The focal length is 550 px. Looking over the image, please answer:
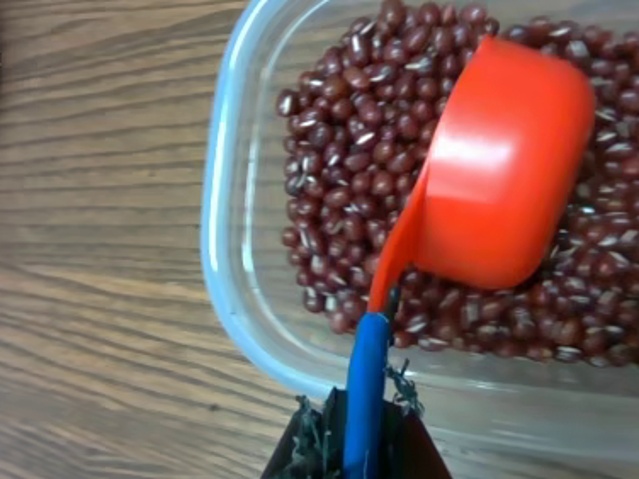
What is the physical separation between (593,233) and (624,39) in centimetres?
5.4

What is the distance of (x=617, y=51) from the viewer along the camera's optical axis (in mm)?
145

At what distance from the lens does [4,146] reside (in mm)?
285

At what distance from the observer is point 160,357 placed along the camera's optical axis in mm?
234

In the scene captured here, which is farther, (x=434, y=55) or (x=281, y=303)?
(x=281, y=303)

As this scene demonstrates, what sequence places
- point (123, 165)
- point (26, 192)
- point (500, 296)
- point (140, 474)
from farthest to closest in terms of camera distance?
1. point (26, 192)
2. point (123, 165)
3. point (140, 474)
4. point (500, 296)

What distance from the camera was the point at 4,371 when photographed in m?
0.268

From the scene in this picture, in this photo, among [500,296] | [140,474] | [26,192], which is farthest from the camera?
[26,192]

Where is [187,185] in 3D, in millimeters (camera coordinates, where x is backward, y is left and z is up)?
(-238, 54, 23)

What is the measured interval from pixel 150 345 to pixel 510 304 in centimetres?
15.3

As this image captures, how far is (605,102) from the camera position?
0.146 m

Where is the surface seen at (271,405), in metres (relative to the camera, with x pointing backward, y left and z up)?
(-0.212, 0.018, -0.063)

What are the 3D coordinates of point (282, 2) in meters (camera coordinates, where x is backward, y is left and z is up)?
(-0.140, 0.009, 0.060)

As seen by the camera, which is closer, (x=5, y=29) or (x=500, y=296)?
(x=500, y=296)

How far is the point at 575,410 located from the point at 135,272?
0.594 ft

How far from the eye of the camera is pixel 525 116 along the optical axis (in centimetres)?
11.9

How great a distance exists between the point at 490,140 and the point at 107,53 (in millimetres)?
208

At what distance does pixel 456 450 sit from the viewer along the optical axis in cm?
18.3

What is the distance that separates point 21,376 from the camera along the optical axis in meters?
0.263

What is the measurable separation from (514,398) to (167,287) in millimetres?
144

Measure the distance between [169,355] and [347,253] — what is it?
11.3 centimetres

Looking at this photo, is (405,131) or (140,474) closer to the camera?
(405,131)

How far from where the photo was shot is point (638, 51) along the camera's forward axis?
0.463 ft
